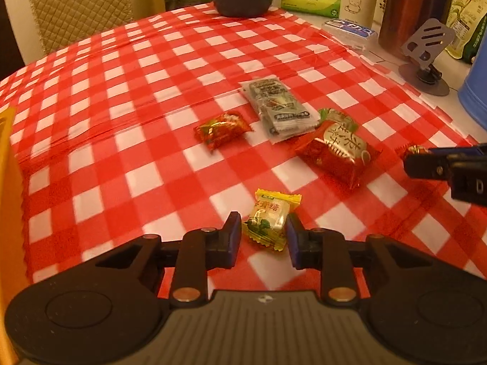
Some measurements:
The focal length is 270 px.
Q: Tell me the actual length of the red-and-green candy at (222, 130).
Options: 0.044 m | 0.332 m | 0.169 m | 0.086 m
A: 0.044 m
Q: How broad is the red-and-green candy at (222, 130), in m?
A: 0.025 m
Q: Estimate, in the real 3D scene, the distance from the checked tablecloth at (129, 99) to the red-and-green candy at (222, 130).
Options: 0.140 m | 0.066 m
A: 0.140 m
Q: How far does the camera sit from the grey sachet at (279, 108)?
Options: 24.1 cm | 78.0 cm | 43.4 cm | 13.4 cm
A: 24.1 cm
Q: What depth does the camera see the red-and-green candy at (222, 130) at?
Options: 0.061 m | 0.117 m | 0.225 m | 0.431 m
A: 0.225 m
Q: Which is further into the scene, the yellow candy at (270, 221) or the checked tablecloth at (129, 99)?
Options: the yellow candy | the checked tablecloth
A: the checked tablecloth
